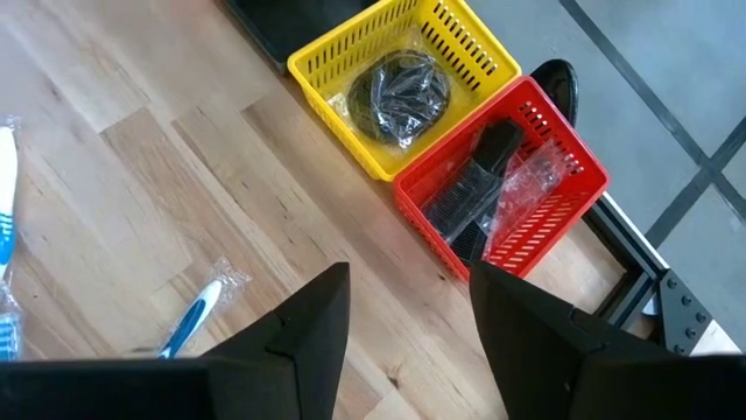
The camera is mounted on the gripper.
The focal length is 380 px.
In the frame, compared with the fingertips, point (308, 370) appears lower.
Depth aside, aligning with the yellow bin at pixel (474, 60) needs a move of 7.0 cm to the right and 6.2 cm up.
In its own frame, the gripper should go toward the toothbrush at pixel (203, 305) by 13.5 cm to the left and 10.0 cm down.
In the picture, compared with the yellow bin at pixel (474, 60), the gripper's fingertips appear lower.
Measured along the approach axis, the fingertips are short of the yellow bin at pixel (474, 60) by 25.3 cm.
